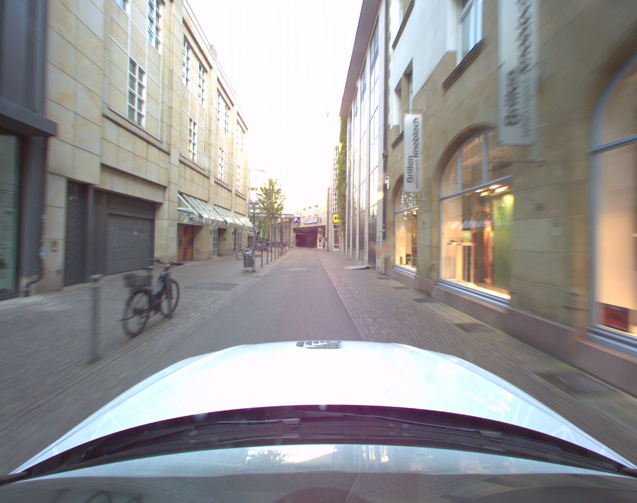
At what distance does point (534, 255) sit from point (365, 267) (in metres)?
10.4

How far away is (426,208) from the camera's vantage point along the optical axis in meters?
7.51

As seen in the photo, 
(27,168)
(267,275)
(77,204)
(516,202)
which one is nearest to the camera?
(516,202)

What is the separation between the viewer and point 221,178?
71.6 feet

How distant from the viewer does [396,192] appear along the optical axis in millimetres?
10828

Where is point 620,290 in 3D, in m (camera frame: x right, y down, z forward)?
(3.66, 0.46, 3.48)

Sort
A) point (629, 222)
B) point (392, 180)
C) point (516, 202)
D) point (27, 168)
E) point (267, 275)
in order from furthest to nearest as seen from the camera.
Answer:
1. point (267, 275)
2. point (392, 180)
3. point (27, 168)
4. point (516, 202)
5. point (629, 222)

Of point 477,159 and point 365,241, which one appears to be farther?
point 365,241

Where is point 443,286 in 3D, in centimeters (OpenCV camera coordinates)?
(307, 84, 700)

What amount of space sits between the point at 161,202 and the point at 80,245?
16.0 feet

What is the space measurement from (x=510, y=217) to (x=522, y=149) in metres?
0.99

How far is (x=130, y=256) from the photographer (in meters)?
11.8

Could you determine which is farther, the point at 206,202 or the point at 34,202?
the point at 206,202

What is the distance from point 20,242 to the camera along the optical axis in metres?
6.52

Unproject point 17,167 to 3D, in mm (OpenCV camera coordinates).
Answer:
(-7187, -1989, 6484)

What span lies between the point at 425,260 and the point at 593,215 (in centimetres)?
427

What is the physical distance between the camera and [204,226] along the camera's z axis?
1847 centimetres

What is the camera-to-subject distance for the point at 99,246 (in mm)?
9874

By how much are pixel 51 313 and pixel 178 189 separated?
32.5 feet

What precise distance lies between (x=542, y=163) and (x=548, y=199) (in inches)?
19.7

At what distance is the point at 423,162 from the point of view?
305 inches

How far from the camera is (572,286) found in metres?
3.42

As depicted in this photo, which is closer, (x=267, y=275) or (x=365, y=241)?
(x=267, y=275)
